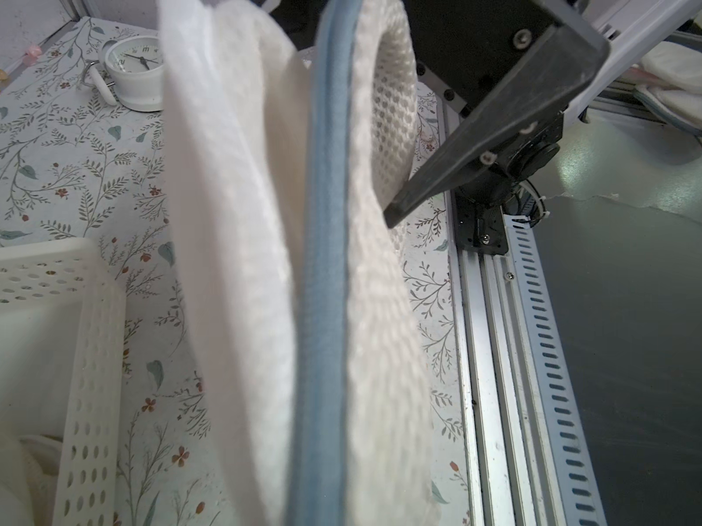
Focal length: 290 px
deeper of the spot at (484, 203) and the spot at (404, 133) ... The spot at (484, 203).
range delta the spot at (633, 271) minus the spot at (572, 327) ... 0.059 metres.
the spot at (448, 232) observed depth ... 0.421 metres.
